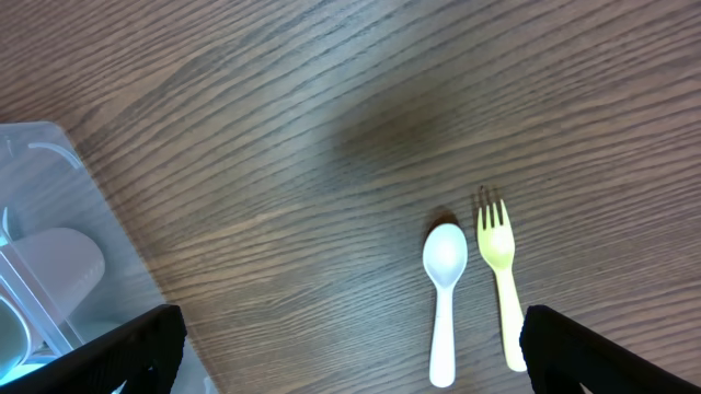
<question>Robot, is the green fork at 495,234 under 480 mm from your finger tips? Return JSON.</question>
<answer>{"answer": true}</answer>
